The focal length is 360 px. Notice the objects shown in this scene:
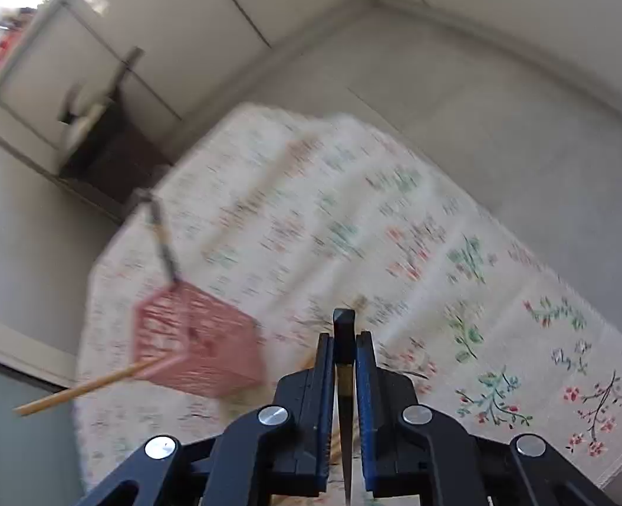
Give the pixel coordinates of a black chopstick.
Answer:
(345, 387)

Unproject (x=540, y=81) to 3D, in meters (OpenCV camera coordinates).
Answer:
(0.494, -0.383, 0.614)

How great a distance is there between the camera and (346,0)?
108.6 cm

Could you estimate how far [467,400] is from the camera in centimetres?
22.3

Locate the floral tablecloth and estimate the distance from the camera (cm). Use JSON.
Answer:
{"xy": [352, 232], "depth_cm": 34.2}

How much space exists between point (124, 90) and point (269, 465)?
4.257 feet

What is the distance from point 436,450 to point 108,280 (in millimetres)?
617

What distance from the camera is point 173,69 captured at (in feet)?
3.479

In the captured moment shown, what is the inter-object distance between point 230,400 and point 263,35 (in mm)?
1184

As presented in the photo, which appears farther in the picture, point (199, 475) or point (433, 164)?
point (433, 164)

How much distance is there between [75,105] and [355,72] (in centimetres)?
87.6

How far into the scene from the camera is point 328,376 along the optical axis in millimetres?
99

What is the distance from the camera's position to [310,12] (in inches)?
42.77

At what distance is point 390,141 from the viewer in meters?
0.382

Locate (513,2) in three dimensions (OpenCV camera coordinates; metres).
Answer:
(0.385, -0.504, 0.509)

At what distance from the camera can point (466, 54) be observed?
76.8 centimetres

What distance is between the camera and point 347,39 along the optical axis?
1.085 meters

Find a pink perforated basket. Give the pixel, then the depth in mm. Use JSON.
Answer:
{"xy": [193, 338], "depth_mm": 261}

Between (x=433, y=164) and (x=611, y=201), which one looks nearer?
(x=611, y=201)
